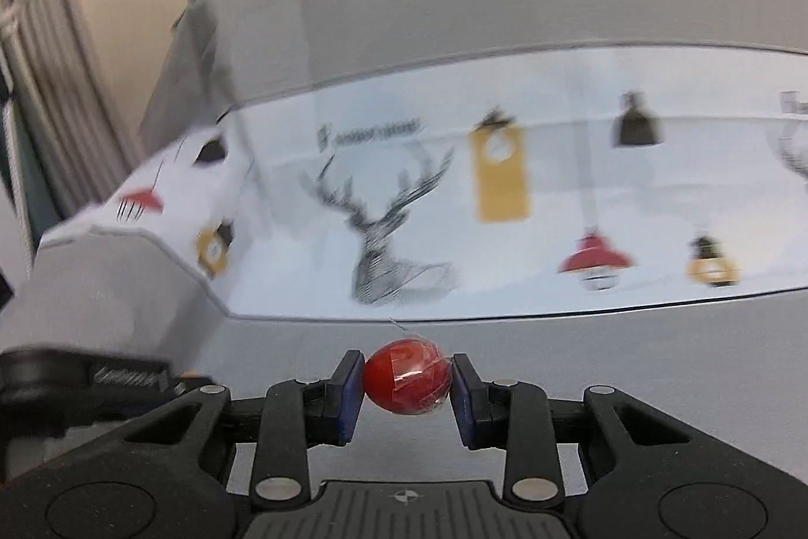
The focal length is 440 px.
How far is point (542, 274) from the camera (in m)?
0.451
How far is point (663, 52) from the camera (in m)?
0.400
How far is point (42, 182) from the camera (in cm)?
62.3
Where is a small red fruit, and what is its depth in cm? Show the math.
Location: (406, 376)
Endpoints: (407, 338), (407, 414)
Size in pixels = 414 - 338 = 76 px
Physical size ≈ 2.2 cm
Distance from the camera = focal length * physical size / size in pixels = 440 * 2.2 / 76 = 12.7 cm
